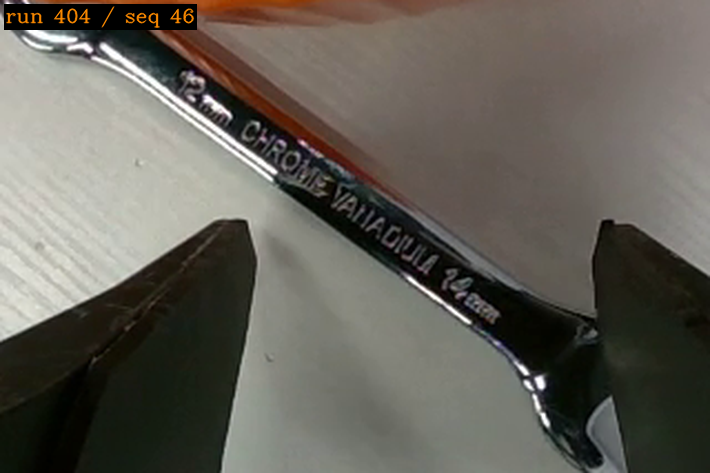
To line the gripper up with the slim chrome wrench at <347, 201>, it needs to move 13 mm left.
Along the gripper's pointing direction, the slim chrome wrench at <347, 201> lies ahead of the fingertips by 7 mm.
